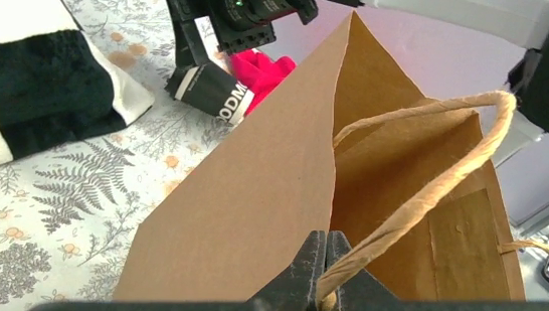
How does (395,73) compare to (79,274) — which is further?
(79,274)

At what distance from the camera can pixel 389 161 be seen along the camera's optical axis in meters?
0.28

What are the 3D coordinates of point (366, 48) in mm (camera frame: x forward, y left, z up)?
(228, -49, 56)

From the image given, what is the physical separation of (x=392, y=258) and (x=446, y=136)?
8.6 cm

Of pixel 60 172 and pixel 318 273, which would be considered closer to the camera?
pixel 318 273

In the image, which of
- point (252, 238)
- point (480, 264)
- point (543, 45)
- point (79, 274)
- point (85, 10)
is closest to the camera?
point (252, 238)

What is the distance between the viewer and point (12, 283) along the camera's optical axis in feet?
1.60

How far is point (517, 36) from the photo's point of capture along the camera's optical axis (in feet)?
1.25

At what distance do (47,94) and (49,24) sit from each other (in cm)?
8.1

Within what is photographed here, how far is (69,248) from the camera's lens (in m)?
0.53

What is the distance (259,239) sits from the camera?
0.17 metres

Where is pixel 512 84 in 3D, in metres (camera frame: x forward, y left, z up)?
(0.444, -0.259, 0.079)

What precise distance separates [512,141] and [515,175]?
1.438ft

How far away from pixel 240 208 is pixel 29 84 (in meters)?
0.44

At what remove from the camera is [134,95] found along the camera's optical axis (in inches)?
27.11

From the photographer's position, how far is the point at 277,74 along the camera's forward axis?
32.90 inches

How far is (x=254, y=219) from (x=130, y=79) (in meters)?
0.57

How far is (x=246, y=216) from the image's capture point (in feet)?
0.63

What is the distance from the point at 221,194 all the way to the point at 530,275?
0.79 metres

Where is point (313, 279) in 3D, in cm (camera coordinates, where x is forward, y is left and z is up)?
(9.6, -0.9, -2.8)

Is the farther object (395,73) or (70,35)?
(70,35)

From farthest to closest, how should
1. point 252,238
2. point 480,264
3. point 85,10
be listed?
point 85,10 > point 480,264 > point 252,238

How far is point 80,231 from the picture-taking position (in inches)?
21.49
